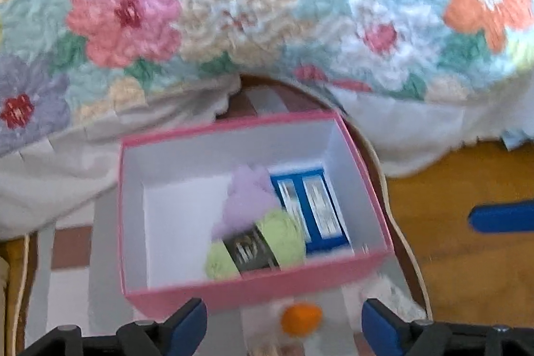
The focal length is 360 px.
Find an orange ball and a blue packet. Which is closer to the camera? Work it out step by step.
Orange ball: at (302, 318), depth ≈ 38.6 cm
Blue packet: at (304, 193), depth ≈ 48.4 cm
Depths: 38.6 < 48.4
Closer to the camera: orange ball
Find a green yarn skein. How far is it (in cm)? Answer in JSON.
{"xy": [278, 228], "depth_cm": 39.3}
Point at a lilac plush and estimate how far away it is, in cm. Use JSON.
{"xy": [251, 198], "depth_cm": 45.3}
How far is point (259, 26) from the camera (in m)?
0.34
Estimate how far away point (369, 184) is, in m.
0.39
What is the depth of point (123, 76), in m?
0.40
